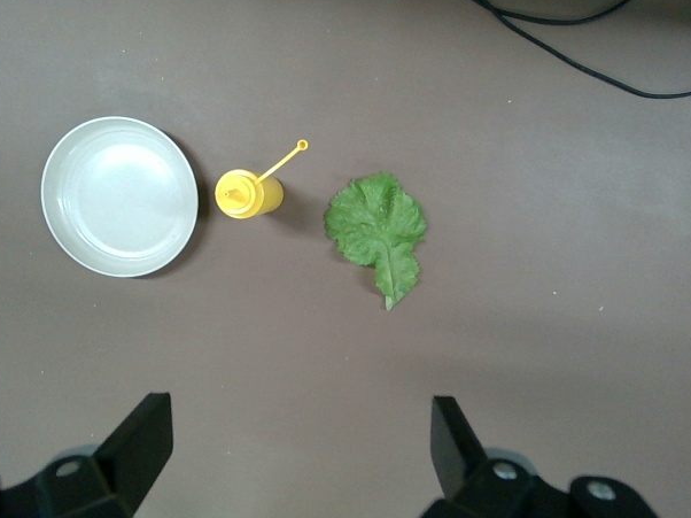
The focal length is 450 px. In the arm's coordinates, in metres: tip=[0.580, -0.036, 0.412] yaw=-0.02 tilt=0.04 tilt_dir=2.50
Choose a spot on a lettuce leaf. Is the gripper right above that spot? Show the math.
Lettuce leaf: pixel (378, 225)
Where the gripper would land: (333, 260)
Error right in the image ≈ 0.055 m
Error up in the image ≈ 0.045 m
Image right, in the arm's axes = (cos(yaw), sin(yaw)) = (cos(-0.02), sin(-0.02)) = (1.000, -0.020)
Image up, in the arm's axes = (-sin(yaw), cos(yaw)) = (0.020, 1.000)
Move = error right * image right + error up * image up = 0.055 * (1.000, -0.020) + 0.045 * (0.020, 1.000) = (0.056, 0.044) m
New position = tip + move = (0.580, -0.036) + (0.056, 0.044) = (0.636, 0.008) m
Length of the move = sqrt(0.056^2 + 0.044^2) = 0.071 m
Lined up (within 0.02 m)? 0.071 >= 0.02, so no
